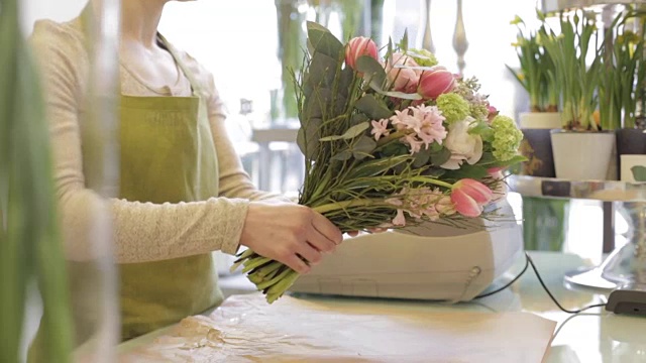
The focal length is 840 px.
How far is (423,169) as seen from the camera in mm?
917

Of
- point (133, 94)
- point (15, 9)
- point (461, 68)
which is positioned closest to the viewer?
point (15, 9)

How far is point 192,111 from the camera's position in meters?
1.21

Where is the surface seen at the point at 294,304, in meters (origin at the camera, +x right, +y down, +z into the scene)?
(-0.04, 0.19, 1.27)

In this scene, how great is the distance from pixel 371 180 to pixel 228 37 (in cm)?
149

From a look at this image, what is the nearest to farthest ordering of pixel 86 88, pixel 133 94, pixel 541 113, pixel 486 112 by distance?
pixel 86 88, pixel 486 112, pixel 133 94, pixel 541 113

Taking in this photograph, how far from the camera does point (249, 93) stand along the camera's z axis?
231 centimetres

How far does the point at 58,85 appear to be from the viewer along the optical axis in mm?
341

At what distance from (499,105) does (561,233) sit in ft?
2.39

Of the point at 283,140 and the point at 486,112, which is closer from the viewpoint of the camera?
the point at 486,112

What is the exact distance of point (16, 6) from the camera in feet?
0.92

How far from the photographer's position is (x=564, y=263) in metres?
1.70

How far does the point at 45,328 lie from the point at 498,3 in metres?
1.92

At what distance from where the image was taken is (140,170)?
1135mm

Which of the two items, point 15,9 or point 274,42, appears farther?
point 274,42

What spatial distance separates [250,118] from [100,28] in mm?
1957

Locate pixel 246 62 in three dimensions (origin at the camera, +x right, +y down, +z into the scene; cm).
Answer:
(-21, -33, 230)

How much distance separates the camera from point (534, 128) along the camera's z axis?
1.54m

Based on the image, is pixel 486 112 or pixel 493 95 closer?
pixel 486 112

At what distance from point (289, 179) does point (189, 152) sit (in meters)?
1.24

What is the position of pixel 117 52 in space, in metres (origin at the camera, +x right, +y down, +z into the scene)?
(-0.09, -0.06, 0.37)

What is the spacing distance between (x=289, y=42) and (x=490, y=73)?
52cm

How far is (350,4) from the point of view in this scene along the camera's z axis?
6.69 ft
